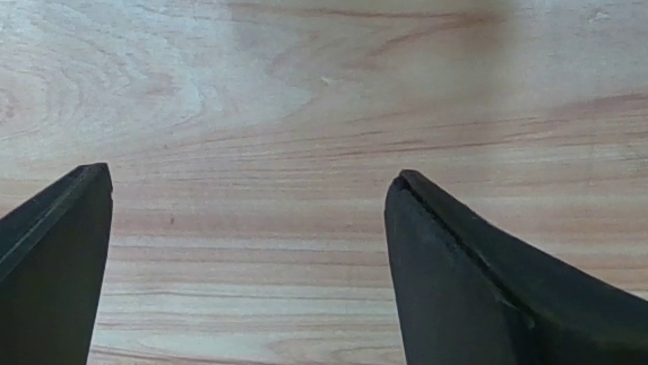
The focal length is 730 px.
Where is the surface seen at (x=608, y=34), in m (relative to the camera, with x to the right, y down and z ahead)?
(0.065, -0.034, 0.172)

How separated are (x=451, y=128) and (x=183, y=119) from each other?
7.2 centimetres

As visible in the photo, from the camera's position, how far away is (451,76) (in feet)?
0.598

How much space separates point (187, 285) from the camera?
0.233 meters

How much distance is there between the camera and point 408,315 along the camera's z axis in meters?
0.131

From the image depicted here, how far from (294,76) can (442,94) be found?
38 millimetres

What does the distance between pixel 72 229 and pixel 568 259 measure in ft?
0.461

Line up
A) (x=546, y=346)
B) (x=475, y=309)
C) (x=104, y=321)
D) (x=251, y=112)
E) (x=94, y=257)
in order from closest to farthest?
(x=546, y=346) → (x=475, y=309) → (x=94, y=257) → (x=251, y=112) → (x=104, y=321)

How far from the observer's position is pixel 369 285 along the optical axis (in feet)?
0.731

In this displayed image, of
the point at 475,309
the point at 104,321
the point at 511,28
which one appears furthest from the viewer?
the point at 104,321

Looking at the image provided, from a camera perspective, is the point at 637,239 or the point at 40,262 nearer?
the point at 40,262

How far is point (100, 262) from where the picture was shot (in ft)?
0.464

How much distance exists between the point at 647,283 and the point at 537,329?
0.151 m

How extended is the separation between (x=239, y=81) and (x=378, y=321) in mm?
88

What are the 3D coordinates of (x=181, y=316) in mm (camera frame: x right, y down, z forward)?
(-47, 44, 241)

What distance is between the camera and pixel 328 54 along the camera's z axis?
18.3 centimetres

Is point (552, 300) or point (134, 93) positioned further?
point (134, 93)

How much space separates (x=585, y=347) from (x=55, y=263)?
2.98 inches

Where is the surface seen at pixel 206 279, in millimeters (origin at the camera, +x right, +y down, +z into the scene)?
(-37, 30, 230)

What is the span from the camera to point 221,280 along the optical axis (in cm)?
23.0

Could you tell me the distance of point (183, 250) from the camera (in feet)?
0.739

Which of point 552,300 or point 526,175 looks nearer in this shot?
point 552,300

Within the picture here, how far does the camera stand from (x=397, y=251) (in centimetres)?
14.2
